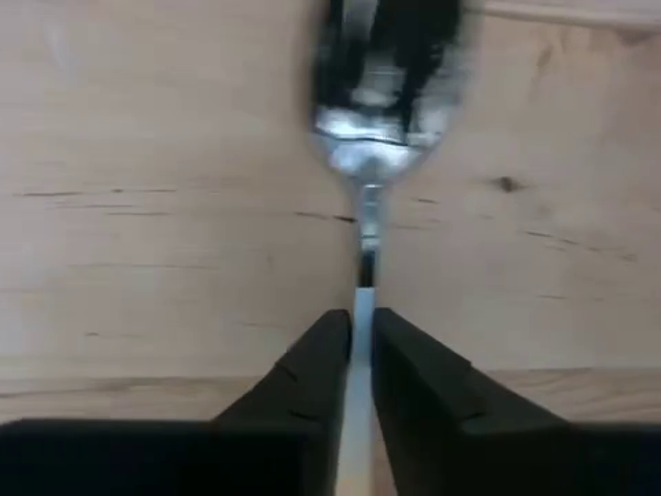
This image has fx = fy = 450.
Can you tell how far the spot at (437, 438) is from the camera in cm? Answer: 6.3
What's the range from the camera to the spot at (496, 77) in cm? Answer: 10.1
Along the viewing direction, how far away is the spot at (161, 387) in cm? Answer: 9.2
